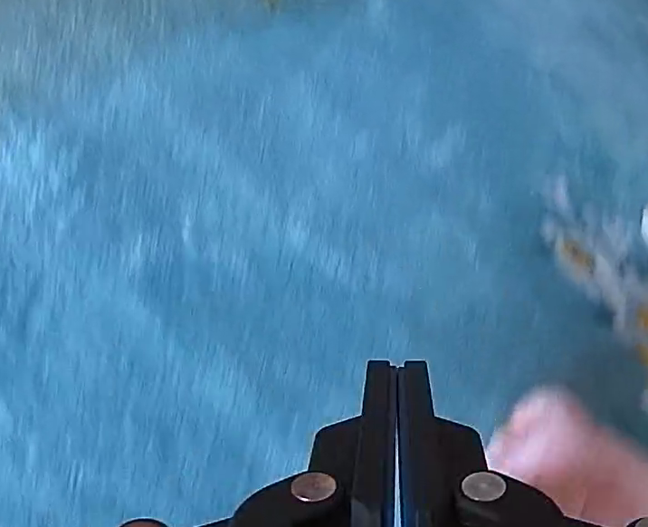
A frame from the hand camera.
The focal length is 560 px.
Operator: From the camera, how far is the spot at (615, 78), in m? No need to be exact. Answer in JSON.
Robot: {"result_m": 0.46}
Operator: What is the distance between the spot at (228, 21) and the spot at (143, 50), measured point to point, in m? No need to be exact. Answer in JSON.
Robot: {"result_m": 0.06}
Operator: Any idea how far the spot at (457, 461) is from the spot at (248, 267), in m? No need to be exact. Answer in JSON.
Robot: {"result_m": 0.14}
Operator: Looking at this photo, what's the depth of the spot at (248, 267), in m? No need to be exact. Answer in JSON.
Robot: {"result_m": 0.21}
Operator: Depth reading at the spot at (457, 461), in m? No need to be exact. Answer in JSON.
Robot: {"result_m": 0.09}
